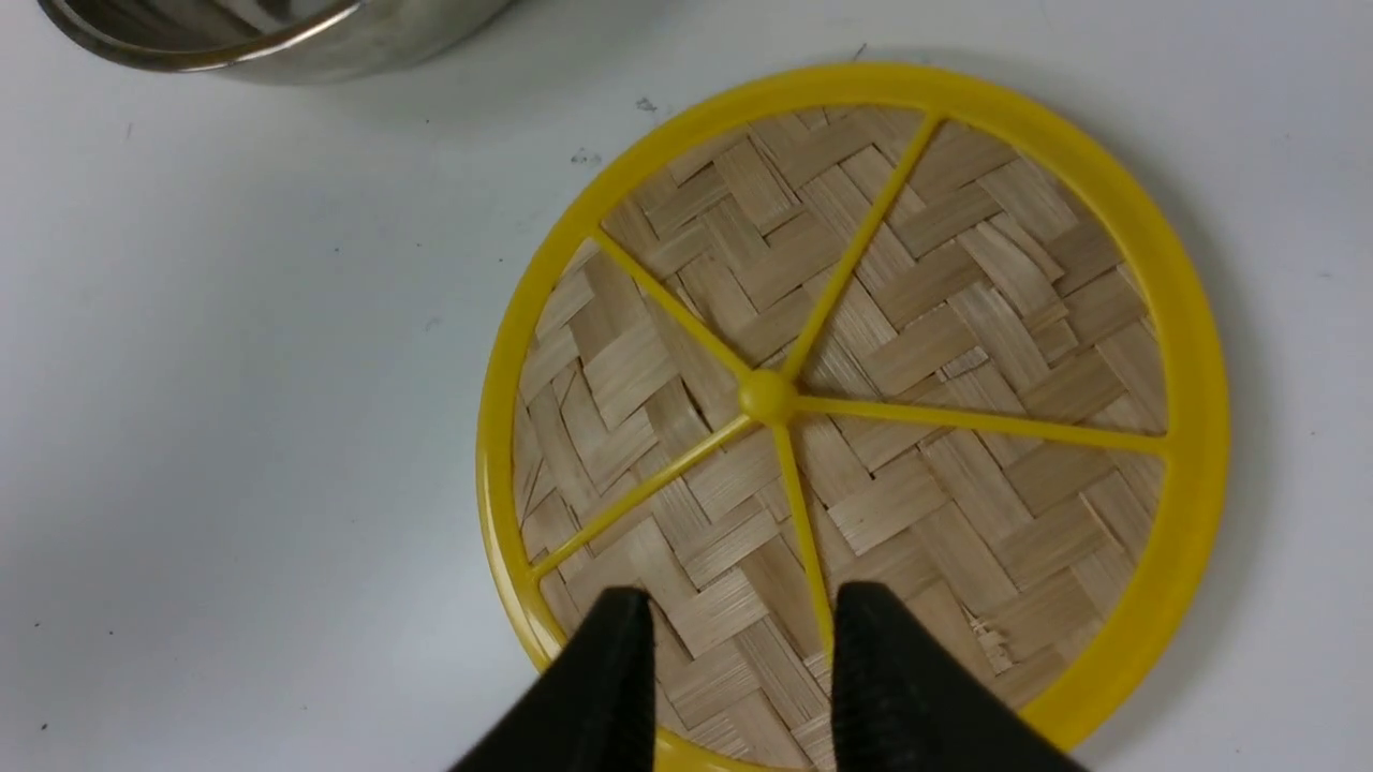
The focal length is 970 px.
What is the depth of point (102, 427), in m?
0.415
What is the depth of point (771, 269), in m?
0.292
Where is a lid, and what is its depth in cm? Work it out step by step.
Pixel: (944, 354)
Endpoints: (481, 451), (1222, 379)
Apparent span = sqrt((1222 - 481)**2 + (451 - 379)**2) = 744 px
True span ~ 22.5 cm
Distance from the camera = focal length * true span / apparent span = 970 * 22.5 / 744 = 29.3 cm
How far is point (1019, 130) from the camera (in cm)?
28.3
